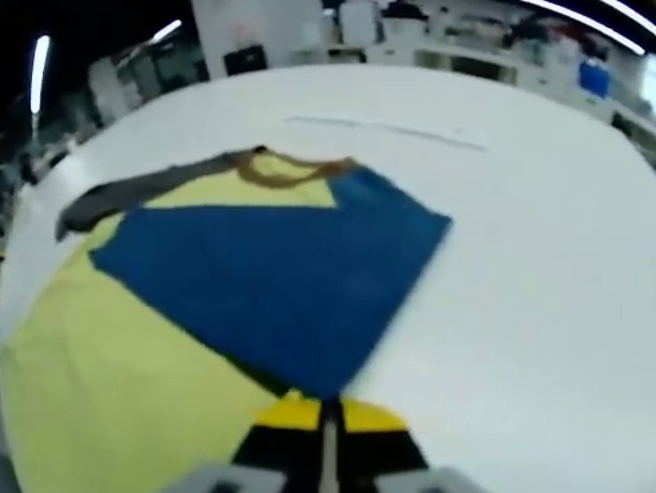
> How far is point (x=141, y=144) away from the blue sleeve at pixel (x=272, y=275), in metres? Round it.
0.61 metres.
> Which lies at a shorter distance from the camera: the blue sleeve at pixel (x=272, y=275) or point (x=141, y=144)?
The blue sleeve at pixel (x=272, y=275).
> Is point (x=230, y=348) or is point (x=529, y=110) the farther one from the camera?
Point (x=529, y=110).
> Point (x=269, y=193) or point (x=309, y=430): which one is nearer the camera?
Point (x=309, y=430).
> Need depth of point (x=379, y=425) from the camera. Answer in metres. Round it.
0.08 metres.
